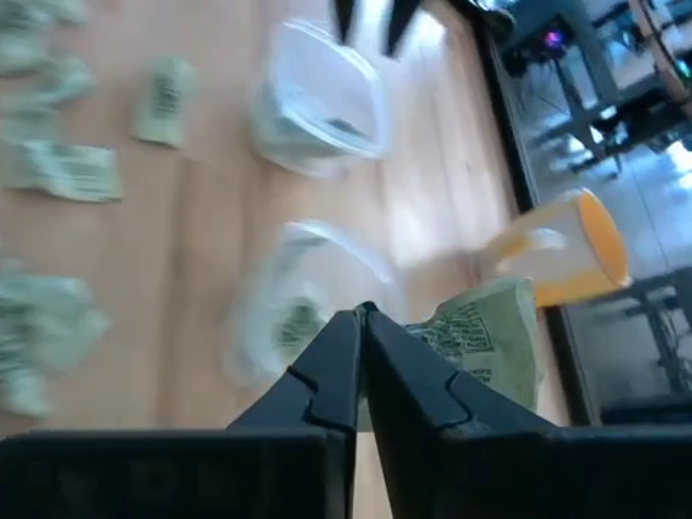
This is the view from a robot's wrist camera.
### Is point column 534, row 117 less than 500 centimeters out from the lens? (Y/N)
Y

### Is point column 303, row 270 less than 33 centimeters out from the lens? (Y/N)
Y

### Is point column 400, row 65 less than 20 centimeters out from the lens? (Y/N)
N

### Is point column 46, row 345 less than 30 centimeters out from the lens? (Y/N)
Y

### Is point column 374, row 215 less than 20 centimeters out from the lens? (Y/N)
N

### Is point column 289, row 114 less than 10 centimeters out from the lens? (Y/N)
N

